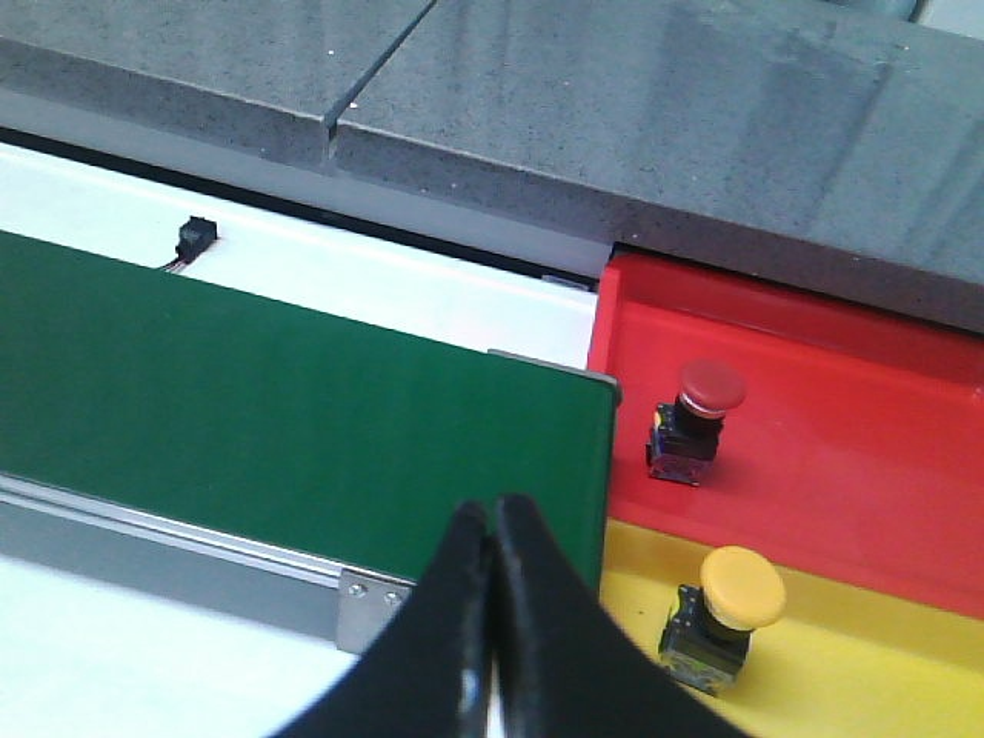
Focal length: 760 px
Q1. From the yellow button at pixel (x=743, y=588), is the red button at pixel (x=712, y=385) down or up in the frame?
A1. up

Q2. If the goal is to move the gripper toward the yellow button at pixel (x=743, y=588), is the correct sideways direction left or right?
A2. right

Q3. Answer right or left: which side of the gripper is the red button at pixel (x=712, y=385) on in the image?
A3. right

